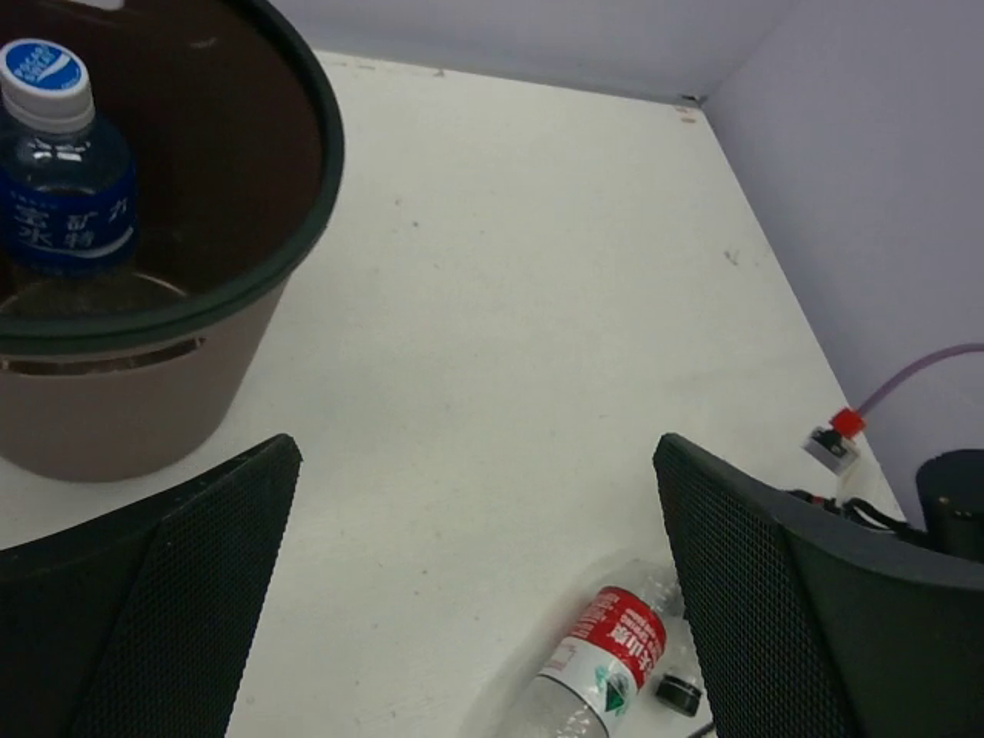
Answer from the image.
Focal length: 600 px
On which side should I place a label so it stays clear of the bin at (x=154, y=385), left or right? Right.
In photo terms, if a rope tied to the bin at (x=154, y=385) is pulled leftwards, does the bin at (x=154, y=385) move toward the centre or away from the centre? Away from the centre.
